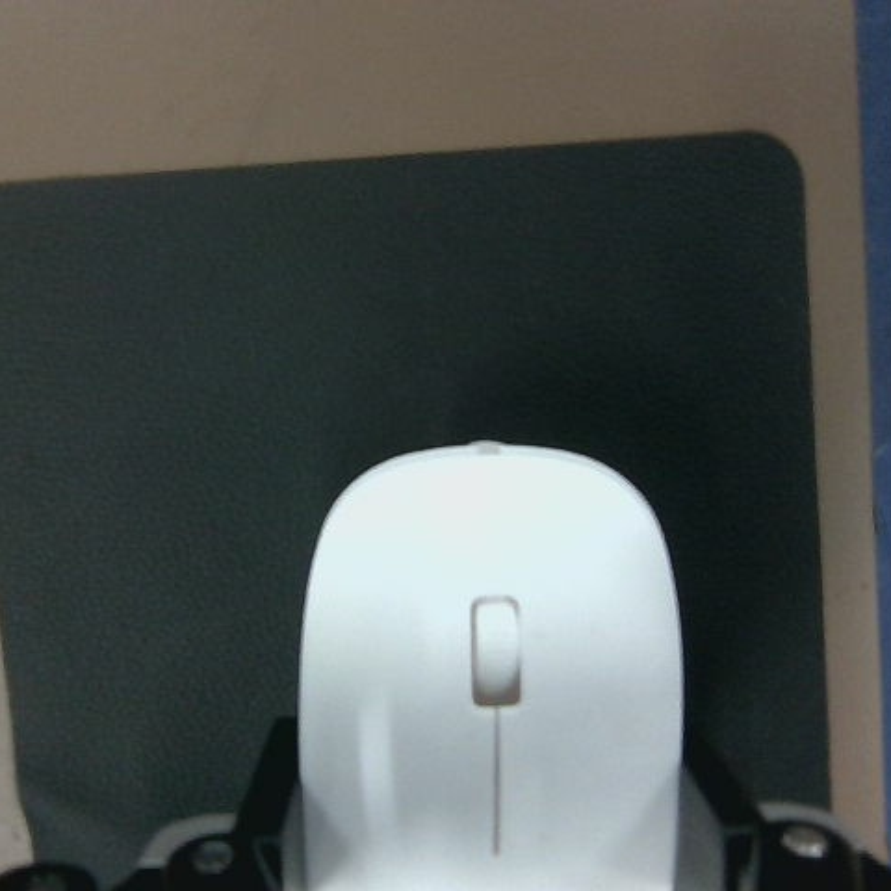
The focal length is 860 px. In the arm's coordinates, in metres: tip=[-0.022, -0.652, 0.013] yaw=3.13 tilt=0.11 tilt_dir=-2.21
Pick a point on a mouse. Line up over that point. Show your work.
Mouse: pixel (492, 695)
Where the gripper would land: (479, 756)
Error right in the image ≈ 0.000 m
Error up in the image ≈ 0.019 m
Image right, in the arm's axes = (cos(yaw), sin(yaw)) = (cos(3.13), sin(3.13)) = (-1.000, 0.012)
Image up, in the arm's axes = (-sin(yaw), cos(yaw)) = (-0.012, -1.000)
Move = error right × image right + error up × image up = 0.000 × (-1.000, 0.012) + 0.019 × (-0.012, -1.000) = (0.000, -0.019) m
Goal = tip + move = (-0.022, -0.652) + (0.000, -0.019) = (-0.022, -0.671) m
Length of the move = √(0.000² + (-0.019)²) = 0.019 m
Already lined up (within 0.02 m)? 0.019 < 0.02, so yes
